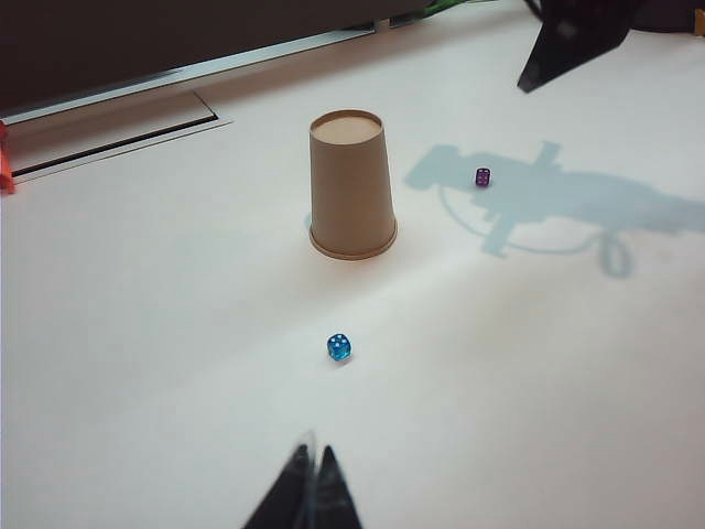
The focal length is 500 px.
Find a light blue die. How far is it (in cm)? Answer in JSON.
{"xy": [338, 348], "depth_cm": 31.1}
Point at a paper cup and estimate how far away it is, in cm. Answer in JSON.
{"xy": [353, 184], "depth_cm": 35.0}
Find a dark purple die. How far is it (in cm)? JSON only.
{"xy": [484, 175], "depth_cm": 45.0}
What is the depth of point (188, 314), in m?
0.35
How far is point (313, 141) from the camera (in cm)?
34.7
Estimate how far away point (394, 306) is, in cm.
34.8
